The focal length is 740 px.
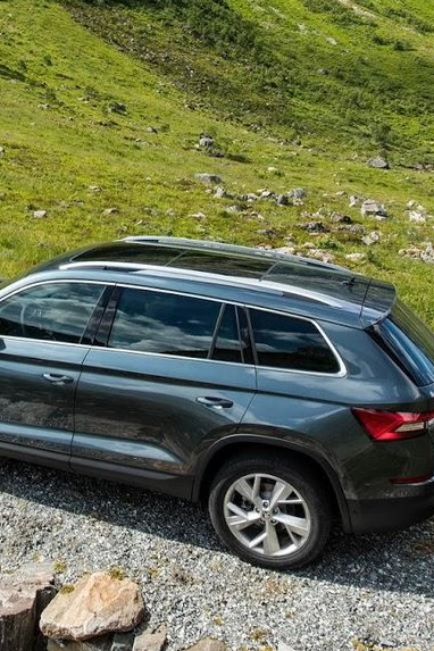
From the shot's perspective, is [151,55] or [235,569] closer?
[235,569]

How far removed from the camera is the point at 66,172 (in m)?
27.7

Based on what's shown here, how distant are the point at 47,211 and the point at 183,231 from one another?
4.13 meters

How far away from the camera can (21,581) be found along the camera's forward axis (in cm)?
667

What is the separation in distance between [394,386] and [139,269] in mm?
2682

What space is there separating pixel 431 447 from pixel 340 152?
51354 millimetres

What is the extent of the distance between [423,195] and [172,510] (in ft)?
112

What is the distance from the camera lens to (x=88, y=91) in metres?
49.7

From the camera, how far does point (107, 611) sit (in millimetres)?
6259

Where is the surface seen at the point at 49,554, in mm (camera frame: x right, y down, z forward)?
(-1571, 2055, 7055)

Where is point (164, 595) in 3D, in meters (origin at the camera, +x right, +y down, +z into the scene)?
(-0.49, 2.20, 6.62)

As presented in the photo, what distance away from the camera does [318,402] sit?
21.7ft

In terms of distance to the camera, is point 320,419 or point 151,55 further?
point 151,55

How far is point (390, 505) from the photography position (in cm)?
674

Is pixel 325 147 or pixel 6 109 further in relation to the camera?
pixel 325 147

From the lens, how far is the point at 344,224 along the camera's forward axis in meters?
25.7

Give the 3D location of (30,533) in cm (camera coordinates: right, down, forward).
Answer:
(-181, 194, 728)

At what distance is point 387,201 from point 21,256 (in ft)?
68.0

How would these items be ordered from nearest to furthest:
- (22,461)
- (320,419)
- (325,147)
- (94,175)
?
1. (320,419)
2. (22,461)
3. (94,175)
4. (325,147)

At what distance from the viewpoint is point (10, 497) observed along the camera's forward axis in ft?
25.5

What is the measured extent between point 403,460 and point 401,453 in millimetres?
66

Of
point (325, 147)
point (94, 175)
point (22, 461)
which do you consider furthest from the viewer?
point (325, 147)

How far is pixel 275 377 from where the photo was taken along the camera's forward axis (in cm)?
681
